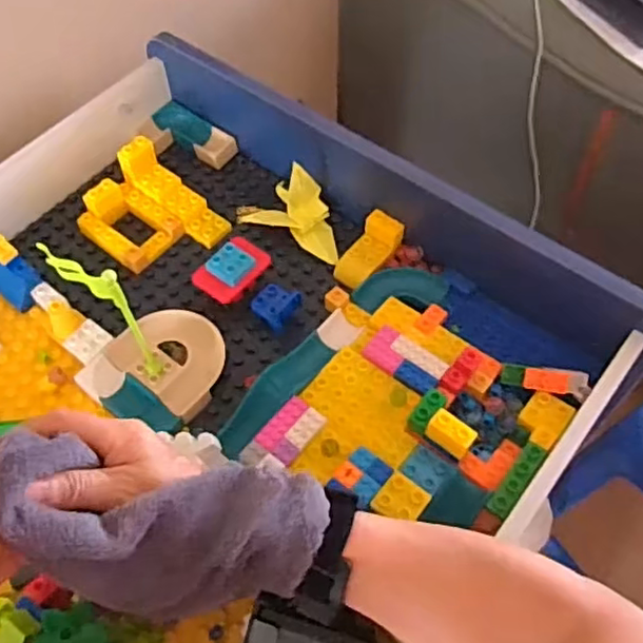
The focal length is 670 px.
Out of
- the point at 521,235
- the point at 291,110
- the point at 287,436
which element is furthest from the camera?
the point at 291,110

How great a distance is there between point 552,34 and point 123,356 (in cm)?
66.3

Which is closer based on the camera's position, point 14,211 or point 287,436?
point 287,436

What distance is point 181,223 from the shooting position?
643mm

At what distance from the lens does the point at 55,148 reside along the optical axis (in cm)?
66.4

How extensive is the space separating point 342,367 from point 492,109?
22.90 inches

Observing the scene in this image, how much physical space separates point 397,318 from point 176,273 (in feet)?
0.724

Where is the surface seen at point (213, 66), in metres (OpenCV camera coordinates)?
(-0.103, -0.243, 0.644)

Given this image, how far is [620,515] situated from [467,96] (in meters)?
0.706

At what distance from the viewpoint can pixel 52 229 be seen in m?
0.660

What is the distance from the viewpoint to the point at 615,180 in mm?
913

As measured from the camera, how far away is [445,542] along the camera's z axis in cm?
36.8

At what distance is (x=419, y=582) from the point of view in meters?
0.362

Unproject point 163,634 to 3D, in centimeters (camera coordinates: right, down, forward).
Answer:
(-10.9, 21.7, 46.1)

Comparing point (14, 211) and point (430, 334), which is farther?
point (14, 211)

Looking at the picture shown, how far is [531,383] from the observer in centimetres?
52.2

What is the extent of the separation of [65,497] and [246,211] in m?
0.379

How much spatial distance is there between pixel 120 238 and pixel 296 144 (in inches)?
7.35

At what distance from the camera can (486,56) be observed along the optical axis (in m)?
0.917

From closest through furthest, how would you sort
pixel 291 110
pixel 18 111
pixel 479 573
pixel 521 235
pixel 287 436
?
1. pixel 479 573
2. pixel 287 436
3. pixel 521 235
4. pixel 291 110
5. pixel 18 111

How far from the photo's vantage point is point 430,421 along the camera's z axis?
0.484 m

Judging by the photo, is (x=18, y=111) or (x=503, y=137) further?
(x=503, y=137)

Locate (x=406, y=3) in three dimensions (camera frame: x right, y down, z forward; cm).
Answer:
(11.8, -44.4, 94.9)
